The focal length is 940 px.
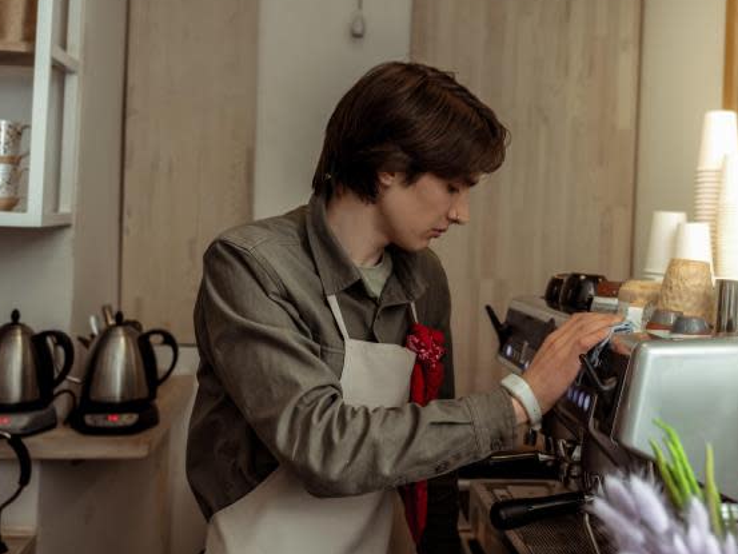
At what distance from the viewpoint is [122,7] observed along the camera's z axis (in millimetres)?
2694

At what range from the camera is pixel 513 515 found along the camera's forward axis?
139cm

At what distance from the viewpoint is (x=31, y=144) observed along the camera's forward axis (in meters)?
2.02

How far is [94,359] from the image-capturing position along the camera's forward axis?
217cm

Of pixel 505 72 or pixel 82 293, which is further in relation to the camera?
pixel 505 72

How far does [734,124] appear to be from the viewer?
1713mm

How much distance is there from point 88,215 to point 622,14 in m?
1.63

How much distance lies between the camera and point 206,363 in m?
1.49

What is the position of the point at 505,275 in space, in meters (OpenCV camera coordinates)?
(0.41, 0.00, 2.81)

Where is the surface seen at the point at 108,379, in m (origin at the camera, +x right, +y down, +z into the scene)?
(-0.57, 0.23, 2.14)

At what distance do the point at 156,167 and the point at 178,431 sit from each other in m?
0.77

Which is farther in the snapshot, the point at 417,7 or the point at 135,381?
the point at 417,7

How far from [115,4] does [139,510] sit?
137cm

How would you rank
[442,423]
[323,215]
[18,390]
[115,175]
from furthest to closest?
[115,175], [18,390], [323,215], [442,423]

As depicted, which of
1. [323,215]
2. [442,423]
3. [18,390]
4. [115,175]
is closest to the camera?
[442,423]

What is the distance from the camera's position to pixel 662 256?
5.56 ft

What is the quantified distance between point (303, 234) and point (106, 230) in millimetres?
1286

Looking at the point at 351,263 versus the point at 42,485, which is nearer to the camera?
the point at 351,263

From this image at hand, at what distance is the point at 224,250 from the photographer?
54.4 inches

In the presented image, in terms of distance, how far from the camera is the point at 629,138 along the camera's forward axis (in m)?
2.80

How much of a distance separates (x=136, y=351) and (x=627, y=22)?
5.61 feet

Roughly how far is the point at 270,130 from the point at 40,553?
51.5 inches

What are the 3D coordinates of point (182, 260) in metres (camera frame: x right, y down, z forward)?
(-0.54, -0.05, 2.78)
